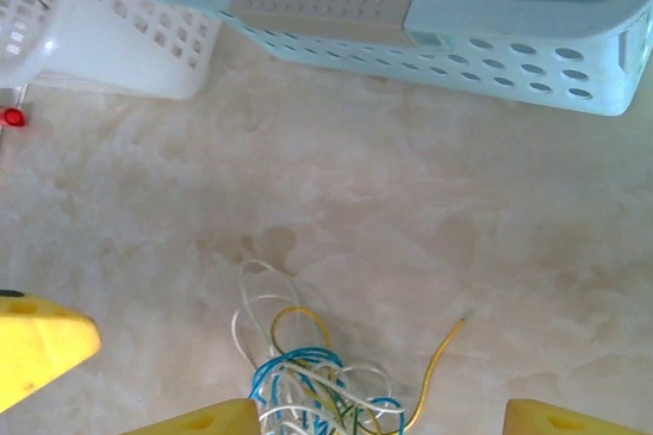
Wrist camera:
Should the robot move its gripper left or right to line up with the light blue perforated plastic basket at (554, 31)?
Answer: right
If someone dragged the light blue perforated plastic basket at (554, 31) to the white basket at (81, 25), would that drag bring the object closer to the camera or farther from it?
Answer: farther
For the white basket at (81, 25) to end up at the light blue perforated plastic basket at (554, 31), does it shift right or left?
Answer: right
